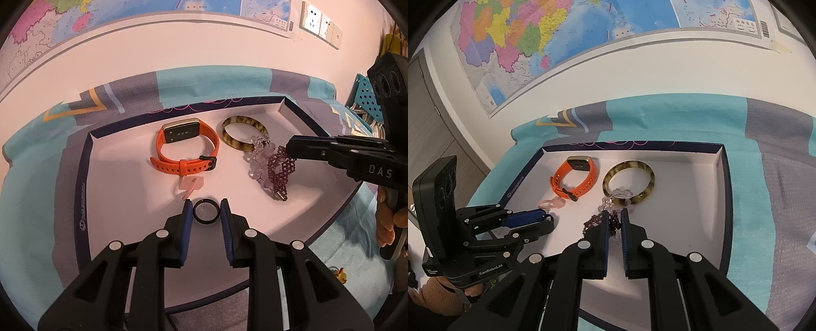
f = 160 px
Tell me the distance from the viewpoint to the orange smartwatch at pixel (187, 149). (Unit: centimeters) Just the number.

17.2

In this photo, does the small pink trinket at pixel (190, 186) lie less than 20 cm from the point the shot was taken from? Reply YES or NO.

YES

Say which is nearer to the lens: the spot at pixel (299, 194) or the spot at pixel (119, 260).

spot at pixel (119, 260)

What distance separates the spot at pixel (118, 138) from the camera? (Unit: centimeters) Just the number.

16.7

